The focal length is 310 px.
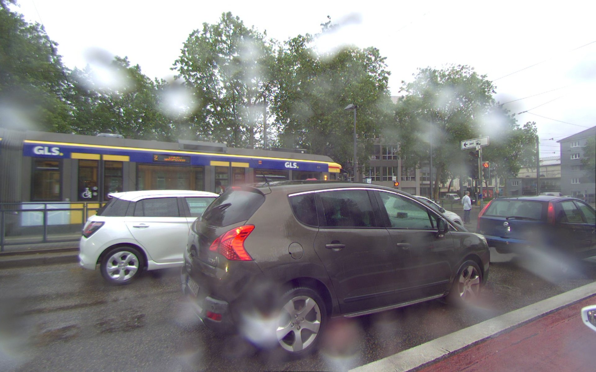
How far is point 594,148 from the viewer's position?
58430 mm

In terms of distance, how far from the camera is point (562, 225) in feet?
19.0

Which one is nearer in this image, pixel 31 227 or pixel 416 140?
pixel 31 227

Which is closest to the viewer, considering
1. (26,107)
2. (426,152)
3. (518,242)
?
(518,242)

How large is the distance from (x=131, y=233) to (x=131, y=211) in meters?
0.42

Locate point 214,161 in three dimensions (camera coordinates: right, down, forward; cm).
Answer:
(-327, -99, 1161)

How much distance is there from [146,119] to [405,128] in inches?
1498

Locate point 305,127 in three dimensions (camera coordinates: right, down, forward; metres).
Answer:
(0.57, -6.57, 34.24)

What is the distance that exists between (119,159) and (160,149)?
4.22ft

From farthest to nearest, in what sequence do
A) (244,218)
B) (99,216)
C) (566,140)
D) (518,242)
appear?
1. (566,140)
2. (518,242)
3. (99,216)
4. (244,218)

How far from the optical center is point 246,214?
2.64 metres

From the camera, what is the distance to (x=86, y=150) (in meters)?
9.58

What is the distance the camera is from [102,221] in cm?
478

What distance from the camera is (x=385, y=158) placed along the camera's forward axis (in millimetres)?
59959

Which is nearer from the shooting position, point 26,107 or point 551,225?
point 551,225

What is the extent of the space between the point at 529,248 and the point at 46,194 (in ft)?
40.4

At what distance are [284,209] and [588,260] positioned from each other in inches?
235

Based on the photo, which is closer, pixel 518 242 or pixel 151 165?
pixel 518 242

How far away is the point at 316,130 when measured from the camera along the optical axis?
32.2 m

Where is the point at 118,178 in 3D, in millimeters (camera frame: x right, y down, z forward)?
(-5938, -308, 9959)

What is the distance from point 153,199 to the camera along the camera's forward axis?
5.26 metres

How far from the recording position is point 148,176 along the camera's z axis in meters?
10.4

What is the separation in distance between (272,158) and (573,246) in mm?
9784
